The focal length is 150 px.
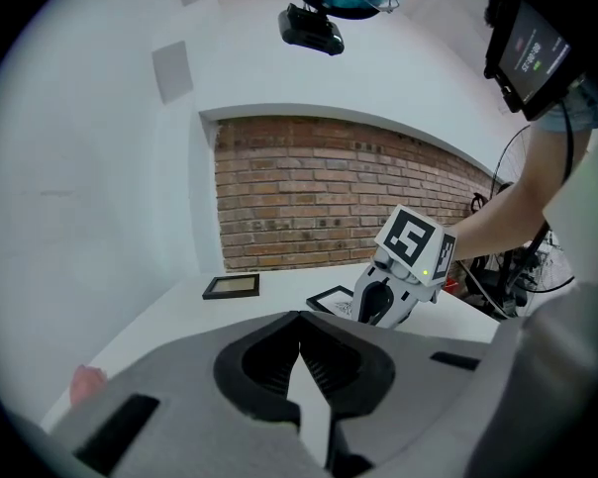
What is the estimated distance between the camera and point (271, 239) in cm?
72.2

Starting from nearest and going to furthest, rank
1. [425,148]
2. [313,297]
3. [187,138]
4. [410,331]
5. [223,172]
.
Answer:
[410,331] < [313,297] < [187,138] < [223,172] < [425,148]

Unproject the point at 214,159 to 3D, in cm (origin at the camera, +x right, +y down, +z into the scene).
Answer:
(-40.7, -38.4, 61.7)

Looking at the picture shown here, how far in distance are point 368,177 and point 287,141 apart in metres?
0.466

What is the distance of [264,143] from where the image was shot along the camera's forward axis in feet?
2.098

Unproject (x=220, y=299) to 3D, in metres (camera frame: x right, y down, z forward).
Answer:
(-0.205, 0.158, 0.349)

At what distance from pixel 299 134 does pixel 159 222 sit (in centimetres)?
72.7

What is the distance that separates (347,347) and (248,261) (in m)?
0.722

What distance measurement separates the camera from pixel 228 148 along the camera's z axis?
0.620m

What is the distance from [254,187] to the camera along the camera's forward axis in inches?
26.42

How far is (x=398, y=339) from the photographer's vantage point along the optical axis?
6.2 cm

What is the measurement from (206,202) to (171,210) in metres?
0.160

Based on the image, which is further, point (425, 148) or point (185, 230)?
point (425, 148)

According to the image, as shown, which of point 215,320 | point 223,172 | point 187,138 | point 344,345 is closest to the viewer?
point 344,345

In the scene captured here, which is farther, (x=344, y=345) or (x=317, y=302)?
(x=317, y=302)

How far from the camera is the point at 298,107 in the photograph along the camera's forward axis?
1.709ft

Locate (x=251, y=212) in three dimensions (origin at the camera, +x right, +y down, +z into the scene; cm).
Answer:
(-22.4, -12.8, 68.8)

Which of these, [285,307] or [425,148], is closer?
[285,307]

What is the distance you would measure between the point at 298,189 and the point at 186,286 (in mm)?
610

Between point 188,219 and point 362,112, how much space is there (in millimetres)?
862

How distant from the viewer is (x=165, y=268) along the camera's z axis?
459 mm

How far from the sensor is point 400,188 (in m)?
0.780

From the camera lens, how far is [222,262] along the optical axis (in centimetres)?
70.6
